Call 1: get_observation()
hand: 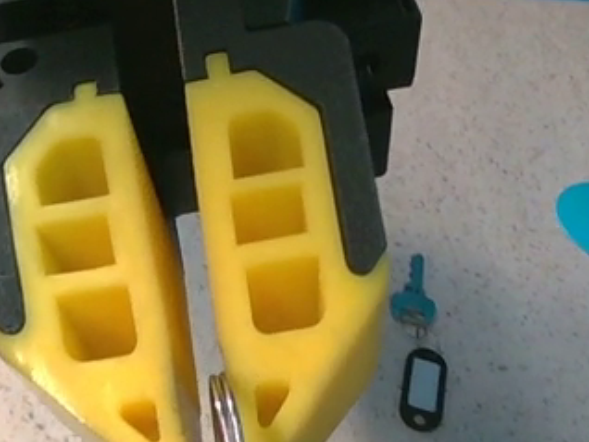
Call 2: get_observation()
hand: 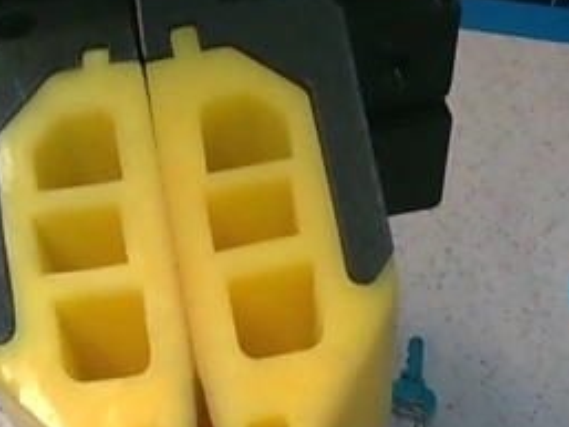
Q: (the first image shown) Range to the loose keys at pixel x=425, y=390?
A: I'd say 38.0 cm.
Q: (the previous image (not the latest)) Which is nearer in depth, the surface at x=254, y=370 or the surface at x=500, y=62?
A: That would be the surface at x=254, y=370.
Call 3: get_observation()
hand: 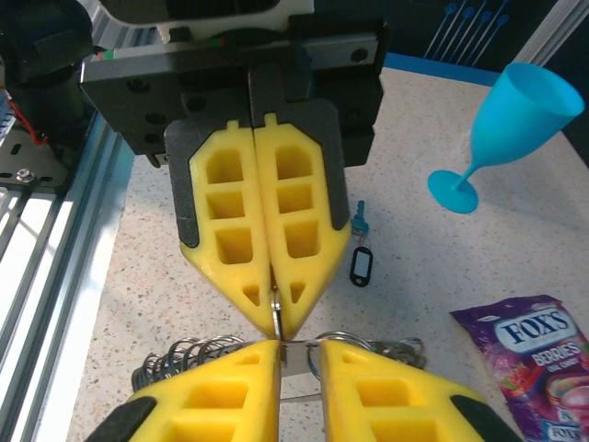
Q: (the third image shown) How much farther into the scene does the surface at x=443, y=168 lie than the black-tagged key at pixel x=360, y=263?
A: About 12.8 cm.
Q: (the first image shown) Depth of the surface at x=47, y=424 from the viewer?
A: 33.0 cm from the camera.
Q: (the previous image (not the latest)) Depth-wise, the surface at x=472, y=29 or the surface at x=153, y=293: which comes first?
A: That's the surface at x=153, y=293.
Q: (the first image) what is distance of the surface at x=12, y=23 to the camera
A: Its depth is about 11.8 cm.
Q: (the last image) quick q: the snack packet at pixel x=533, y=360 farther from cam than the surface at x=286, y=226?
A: Yes
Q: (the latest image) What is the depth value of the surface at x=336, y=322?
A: Its depth is about 34.5 cm.
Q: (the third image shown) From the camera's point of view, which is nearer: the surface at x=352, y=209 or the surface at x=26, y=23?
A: Closer: the surface at x=26, y=23
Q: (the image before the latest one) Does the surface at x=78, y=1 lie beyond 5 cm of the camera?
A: Yes
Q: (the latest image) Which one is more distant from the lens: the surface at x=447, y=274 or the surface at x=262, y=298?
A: The surface at x=447, y=274 is farther.
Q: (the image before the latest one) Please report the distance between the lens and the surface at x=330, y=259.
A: The depth is 10.1 cm.
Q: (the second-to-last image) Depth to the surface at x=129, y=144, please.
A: Close to 10.7 cm.
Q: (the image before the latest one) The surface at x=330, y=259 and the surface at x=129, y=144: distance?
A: 2.9 cm or so.
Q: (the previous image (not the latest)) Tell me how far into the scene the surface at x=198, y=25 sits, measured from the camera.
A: Approximately 11.4 cm.
